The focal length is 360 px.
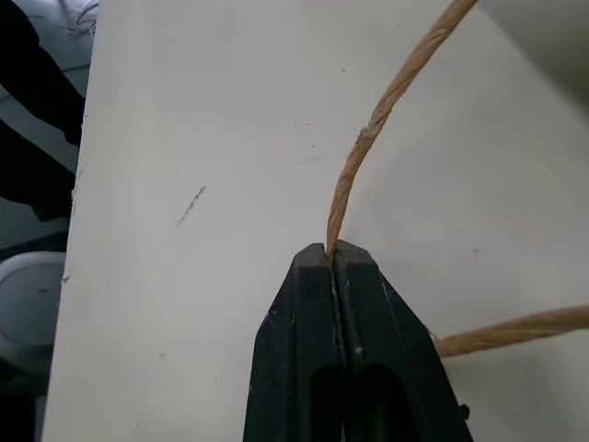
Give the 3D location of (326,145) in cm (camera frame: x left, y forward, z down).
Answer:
(-1.2, 11.8, -2.5)

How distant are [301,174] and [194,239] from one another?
40 millimetres

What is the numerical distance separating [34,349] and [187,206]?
187 mm

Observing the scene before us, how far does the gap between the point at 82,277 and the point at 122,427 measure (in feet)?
0.15

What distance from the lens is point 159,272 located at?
0.366ft

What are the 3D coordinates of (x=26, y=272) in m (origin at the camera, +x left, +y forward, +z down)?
(0.179, 0.243, 0.034)

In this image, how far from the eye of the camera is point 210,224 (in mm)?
118

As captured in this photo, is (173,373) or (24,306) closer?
(173,373)

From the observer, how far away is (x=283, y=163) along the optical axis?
122mm

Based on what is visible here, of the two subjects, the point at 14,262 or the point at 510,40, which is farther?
the point at 14,262

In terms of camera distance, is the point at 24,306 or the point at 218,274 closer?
the point at 218,274

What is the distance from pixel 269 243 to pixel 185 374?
0.04 m

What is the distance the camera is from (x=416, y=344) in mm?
63

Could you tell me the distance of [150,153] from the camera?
0.14 meters

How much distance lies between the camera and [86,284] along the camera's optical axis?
112 millimetres

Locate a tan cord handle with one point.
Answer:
(353, 174)

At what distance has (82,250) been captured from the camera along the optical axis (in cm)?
11.8

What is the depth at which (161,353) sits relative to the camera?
9.8cm
